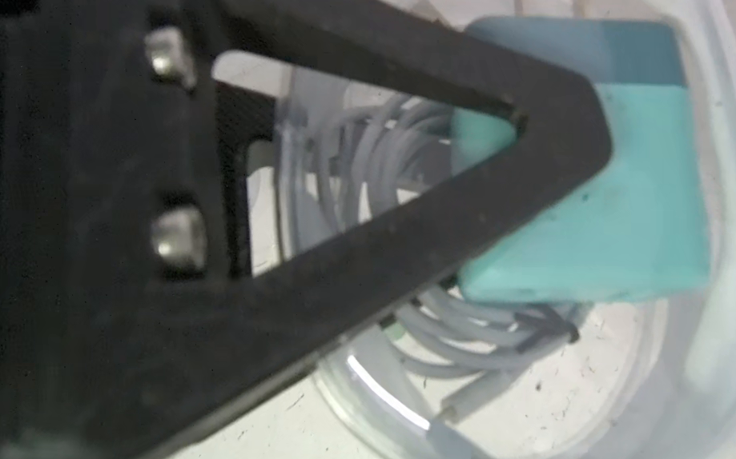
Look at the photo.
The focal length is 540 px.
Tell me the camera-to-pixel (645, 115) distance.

Looks like 0.086 meters.

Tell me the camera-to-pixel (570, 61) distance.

Looks like 0.088 meters.

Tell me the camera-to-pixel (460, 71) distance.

Looks like 0.078 meters.

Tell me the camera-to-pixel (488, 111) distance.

Looks like 0.082 meters.

